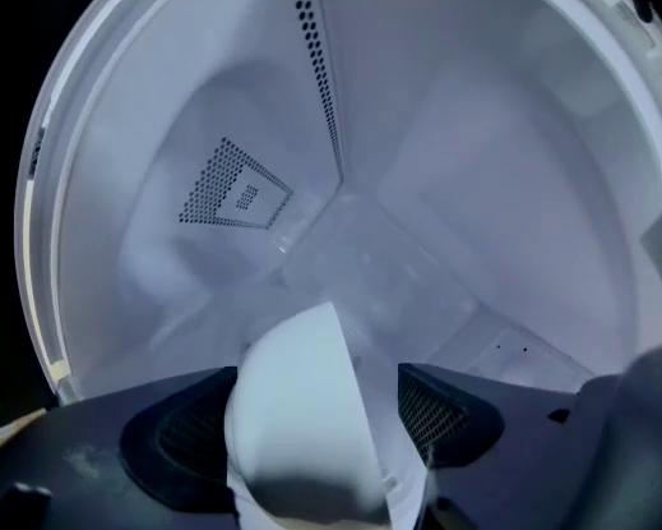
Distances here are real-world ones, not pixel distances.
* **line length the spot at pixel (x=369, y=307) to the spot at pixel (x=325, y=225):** 13 cm
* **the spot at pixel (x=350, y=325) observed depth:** 26 cm
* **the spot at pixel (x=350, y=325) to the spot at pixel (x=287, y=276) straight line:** 11 cm
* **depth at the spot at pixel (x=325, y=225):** 27 cm
